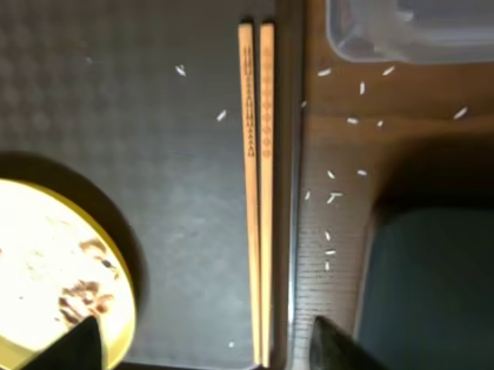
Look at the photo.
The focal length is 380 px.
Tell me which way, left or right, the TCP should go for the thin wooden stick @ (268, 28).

right

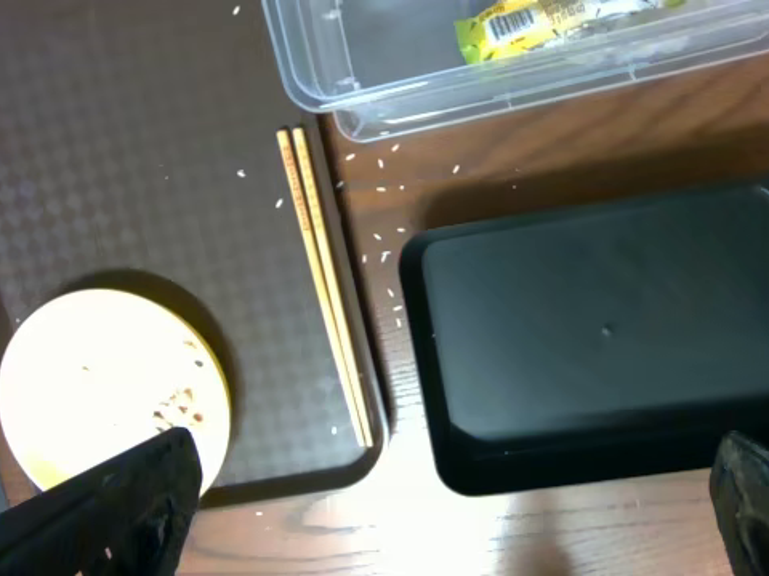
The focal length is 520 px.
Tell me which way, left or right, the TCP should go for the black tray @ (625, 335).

right

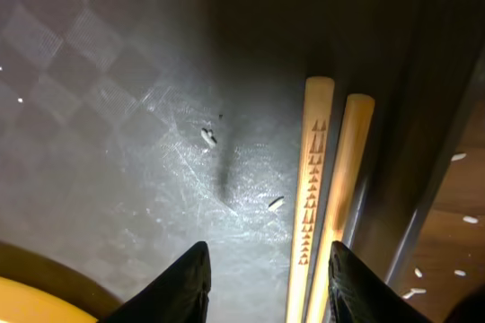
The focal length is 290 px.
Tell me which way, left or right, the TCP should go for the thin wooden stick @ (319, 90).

right

